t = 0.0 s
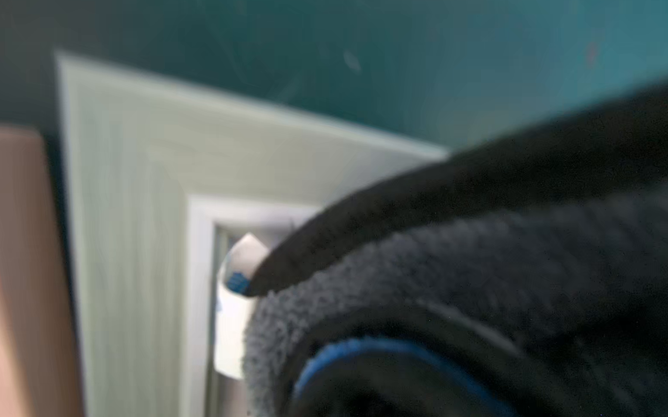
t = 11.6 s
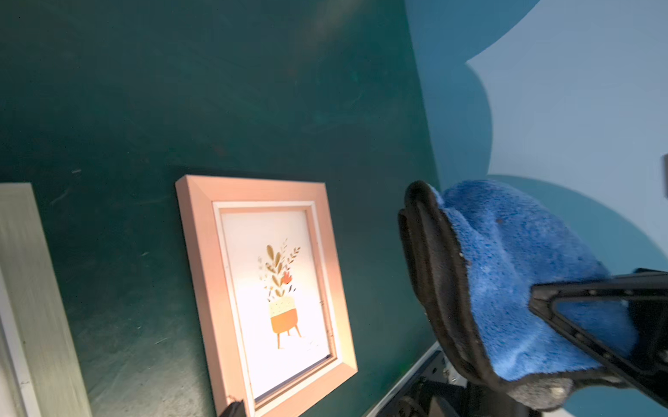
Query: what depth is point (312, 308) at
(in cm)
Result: 28.5
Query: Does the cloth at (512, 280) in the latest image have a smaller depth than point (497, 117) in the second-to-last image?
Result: no
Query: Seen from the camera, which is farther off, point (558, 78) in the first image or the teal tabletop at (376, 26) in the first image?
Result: point (558, 78) in the first image
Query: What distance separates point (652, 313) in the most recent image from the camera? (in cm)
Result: 15.3
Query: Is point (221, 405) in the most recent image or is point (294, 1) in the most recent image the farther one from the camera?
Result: point (294, 1) in the most recent image
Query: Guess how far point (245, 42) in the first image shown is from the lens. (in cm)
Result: 6.8
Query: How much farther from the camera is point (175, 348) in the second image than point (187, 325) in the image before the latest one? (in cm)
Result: 13.0
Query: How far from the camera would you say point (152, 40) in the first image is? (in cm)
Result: 6.2
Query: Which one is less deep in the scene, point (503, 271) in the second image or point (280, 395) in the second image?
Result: point (503, 271) in the second image
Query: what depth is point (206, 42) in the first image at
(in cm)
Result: 6.5
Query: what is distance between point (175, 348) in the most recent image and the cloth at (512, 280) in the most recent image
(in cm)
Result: 22.3
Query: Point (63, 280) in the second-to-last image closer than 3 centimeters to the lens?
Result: no
